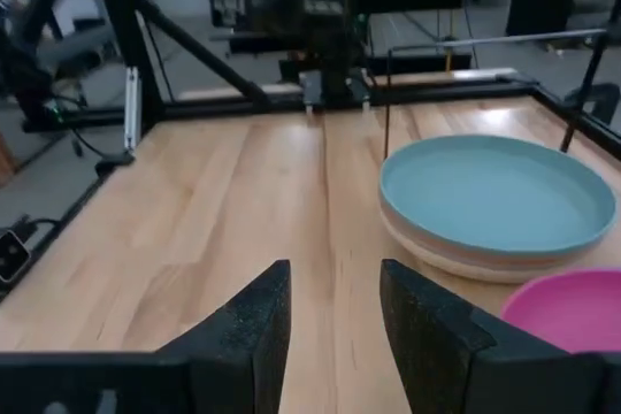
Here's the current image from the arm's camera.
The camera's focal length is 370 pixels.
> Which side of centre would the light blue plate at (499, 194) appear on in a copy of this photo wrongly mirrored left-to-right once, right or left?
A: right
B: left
B
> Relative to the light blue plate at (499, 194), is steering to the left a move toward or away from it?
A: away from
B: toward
A
